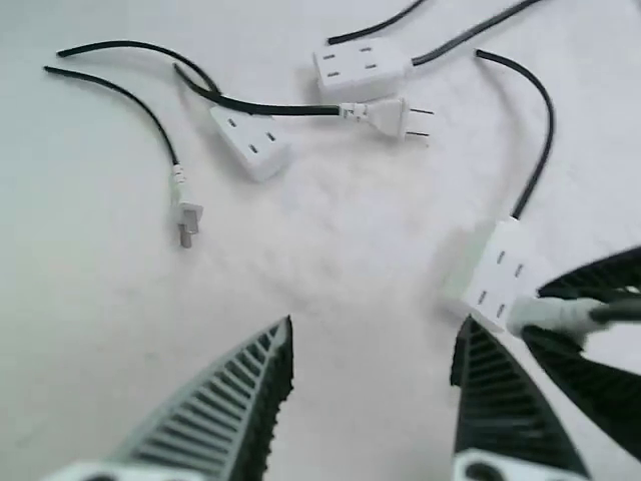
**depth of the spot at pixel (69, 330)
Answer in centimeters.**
I'd estimate 25.0 centimeters.

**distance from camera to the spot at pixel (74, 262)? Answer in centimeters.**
26.1 centimeters, roughly.

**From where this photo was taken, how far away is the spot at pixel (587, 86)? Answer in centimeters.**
Around 26.2 centimeters.

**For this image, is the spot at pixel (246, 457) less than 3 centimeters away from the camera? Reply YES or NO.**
NO

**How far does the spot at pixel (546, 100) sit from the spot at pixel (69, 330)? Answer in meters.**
Close to 0.295 meters.

